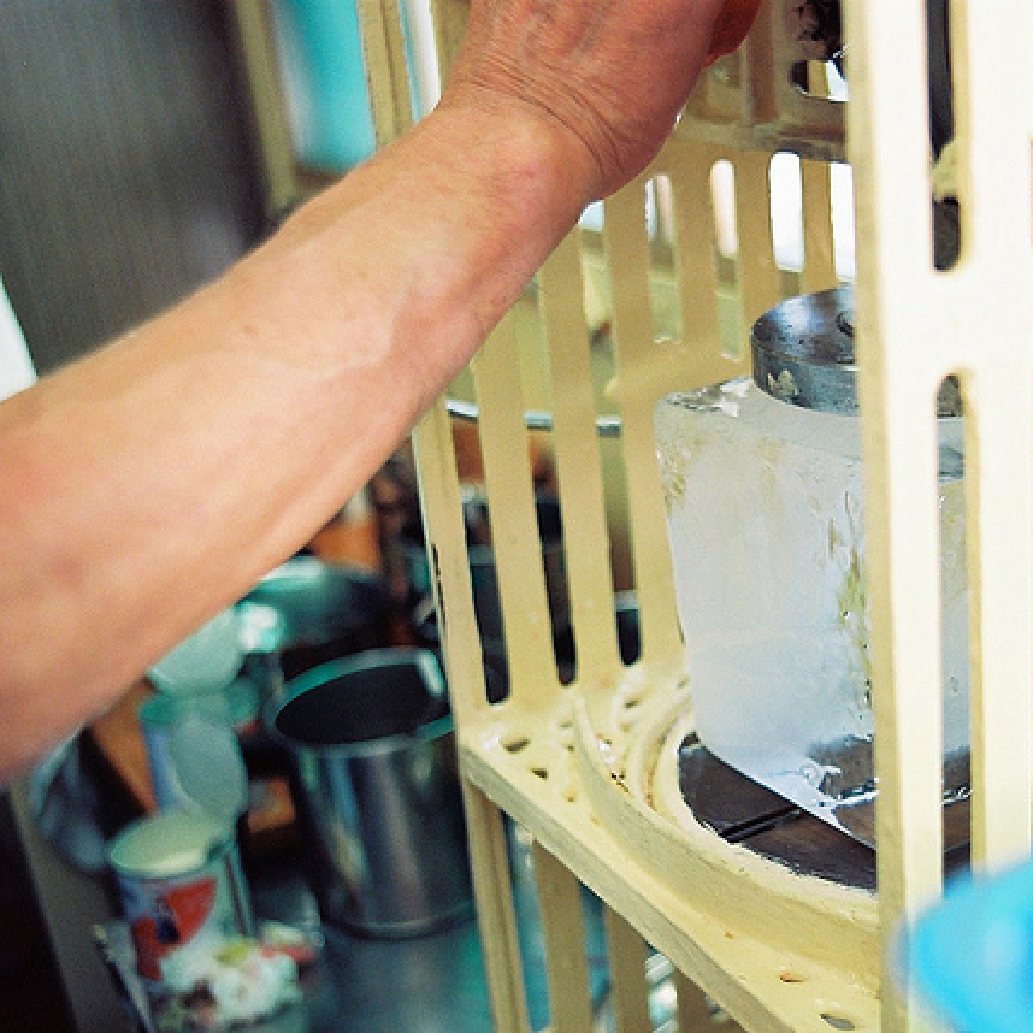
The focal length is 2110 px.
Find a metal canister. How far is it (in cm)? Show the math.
Pixel: (179, 889)
Opposite edges: (174, 812), (176, 981)
Span in the image = √((176 - 174)² + (981 - 812)²) = 169 px
Physical span ≈ 12.0 cm
Depth = focal length · physical span / span in the image = 2110 · 12.0 / 169 = 149.8 cm
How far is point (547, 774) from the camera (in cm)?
103.1
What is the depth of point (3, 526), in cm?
69.6
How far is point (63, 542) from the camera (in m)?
0.70
